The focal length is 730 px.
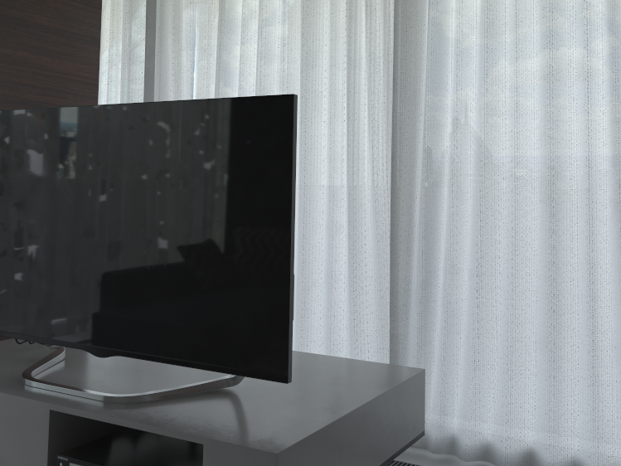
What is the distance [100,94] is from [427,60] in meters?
1.92

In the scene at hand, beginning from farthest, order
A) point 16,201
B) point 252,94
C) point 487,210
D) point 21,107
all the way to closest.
point 252,94 > point 487,210 > point 21,107 > point 16,201

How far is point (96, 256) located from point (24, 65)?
0.97m

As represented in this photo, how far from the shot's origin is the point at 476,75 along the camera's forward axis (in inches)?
116

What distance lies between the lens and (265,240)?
184 centimetres

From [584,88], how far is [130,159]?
1692 millimetres

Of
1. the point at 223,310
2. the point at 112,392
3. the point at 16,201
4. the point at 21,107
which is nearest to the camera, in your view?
the point at 223,310

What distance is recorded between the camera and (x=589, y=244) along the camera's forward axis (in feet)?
8.88

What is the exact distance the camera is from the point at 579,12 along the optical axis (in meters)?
2.70

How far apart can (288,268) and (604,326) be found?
1476mm

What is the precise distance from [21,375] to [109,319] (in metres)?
0.29

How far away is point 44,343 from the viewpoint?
242 cm

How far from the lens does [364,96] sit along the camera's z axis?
320 centimetres

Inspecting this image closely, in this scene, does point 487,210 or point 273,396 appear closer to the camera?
point 273,396

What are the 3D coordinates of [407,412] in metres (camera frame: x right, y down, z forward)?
(0.29, 0.52, 2.24)

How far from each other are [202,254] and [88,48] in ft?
4.63

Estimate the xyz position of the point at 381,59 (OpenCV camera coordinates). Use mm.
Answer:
(313, -759, 3147)

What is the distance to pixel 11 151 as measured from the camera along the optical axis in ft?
7.53

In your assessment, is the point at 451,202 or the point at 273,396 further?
the point at 451,202

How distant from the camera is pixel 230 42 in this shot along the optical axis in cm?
350

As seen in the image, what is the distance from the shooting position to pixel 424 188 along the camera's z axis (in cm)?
297

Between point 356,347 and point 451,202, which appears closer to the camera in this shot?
point 451,202

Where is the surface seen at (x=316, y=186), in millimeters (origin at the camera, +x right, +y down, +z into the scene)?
(27, -213, 3323)
